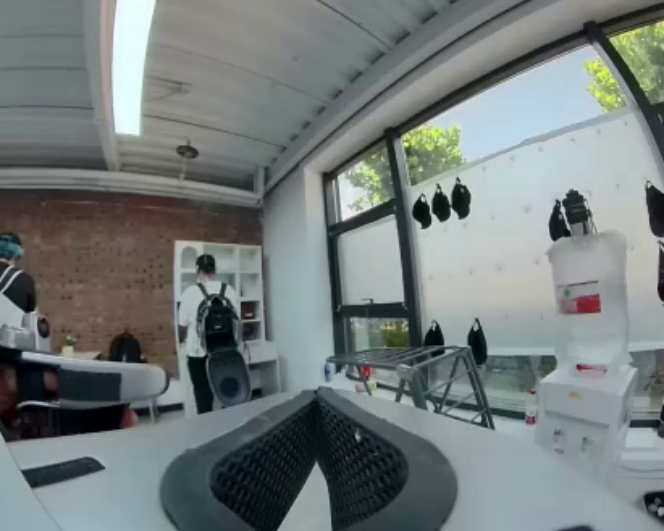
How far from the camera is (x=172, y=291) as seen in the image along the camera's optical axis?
2450 millimetres

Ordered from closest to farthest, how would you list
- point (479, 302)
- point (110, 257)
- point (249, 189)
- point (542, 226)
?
point (542, 226) < point (479, 302) < point (110, 257) < point (249, 189)

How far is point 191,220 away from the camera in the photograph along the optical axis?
8.860 ft

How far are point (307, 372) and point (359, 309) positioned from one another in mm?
836

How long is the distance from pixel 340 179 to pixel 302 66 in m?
1.205

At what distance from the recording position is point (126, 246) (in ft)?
7.228

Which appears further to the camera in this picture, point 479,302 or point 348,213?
point 348,213

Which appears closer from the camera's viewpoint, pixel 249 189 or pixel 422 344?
pixel 422 344

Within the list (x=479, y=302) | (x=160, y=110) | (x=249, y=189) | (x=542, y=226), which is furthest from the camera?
(x=249, y=189)

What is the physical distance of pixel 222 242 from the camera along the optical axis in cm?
290.8

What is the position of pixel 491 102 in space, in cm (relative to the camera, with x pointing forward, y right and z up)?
(130.6, 107.6, 109.0)

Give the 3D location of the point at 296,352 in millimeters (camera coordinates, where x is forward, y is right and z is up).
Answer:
(2477, -371, -925)

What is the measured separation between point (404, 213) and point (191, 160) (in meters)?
2.405

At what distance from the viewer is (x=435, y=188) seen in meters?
1.677

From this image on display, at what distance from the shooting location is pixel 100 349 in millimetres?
1859

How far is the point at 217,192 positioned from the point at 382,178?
6.113 ft

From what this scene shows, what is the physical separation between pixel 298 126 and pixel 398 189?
47.98 inches

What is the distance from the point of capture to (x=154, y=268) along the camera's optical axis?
236.3 cm

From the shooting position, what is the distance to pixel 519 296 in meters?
1.228

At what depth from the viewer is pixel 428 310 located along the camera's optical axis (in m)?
1.707

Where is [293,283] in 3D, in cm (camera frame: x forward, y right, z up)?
(257.4, -41.1, -19.0)

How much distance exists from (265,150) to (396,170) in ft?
5.054

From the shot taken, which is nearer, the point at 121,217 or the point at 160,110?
the point at 160,110
